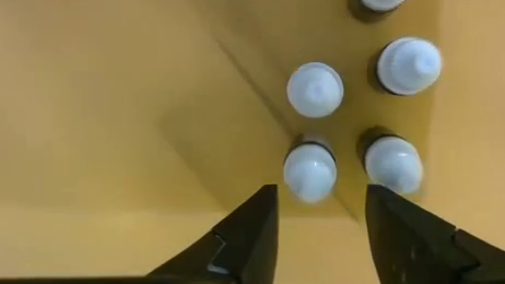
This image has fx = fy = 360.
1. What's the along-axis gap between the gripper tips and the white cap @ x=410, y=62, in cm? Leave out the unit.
0.6
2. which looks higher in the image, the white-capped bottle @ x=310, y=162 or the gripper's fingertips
the white-capped bottle @ x=310, y=162
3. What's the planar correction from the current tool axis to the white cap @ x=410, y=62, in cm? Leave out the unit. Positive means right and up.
(2.2, 4.2)
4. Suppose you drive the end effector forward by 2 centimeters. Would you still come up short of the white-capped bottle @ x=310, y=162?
no
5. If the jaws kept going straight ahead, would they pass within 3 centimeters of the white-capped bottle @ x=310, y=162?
yes
